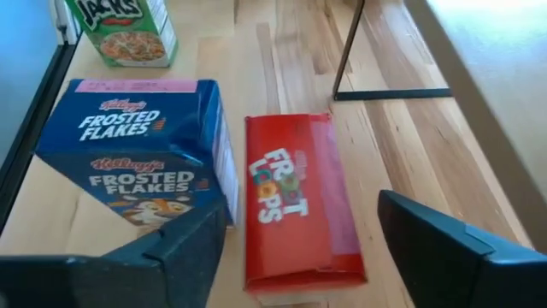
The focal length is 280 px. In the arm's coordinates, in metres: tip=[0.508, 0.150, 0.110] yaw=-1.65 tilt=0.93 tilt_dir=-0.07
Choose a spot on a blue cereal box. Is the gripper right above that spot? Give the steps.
Blue cereal box: at (135, 138)
Going straight down, the gripper lands at: (294, 263)
Error right in the image ≈ -0.071 m
Error up in the image ≈ 0.024 m
Image right, in the arm's axes = (cos(yaw), sin(yaw)) = (cos(-1.65), sin(-1.65)) = (-0.079, -0.997)
Image up, in the arm's axes = (-sin(yaw), cos(yaw)) = (0.997, -0.079)
Move = error right × image right + error up × image up = -0.071 × (-0.079, -0.997) + 0.024 × (0.997, -0.079) = (0.030, 0.069) m
Target = tip + move = (0.508, 0.150) + (0.030, 0.069) = (0.538, 0.219) m
Length of the move = √(0.030² + 0.069²) = 0.075 m
Lined up (within 0.02 m)? 0.075 ≥ 0.02, so no
